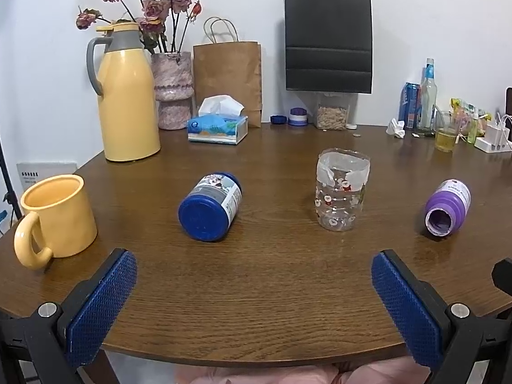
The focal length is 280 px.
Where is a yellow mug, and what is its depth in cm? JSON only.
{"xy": [56, 216], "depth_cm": 26.1}
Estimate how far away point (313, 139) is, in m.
0.732
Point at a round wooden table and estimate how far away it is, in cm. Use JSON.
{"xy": [255, 311], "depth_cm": 23.3}
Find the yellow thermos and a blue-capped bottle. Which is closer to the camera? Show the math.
Yellow thermos: at (126, 94), depth ≈ 52.6 cm
Blue-capped bottle: at (209, 206), depth ≈ 30.6 cm
Comparison: 30.6 < 52.6
Answer: blue-capped bottle
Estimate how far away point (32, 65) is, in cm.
82.2
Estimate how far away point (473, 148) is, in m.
0.706
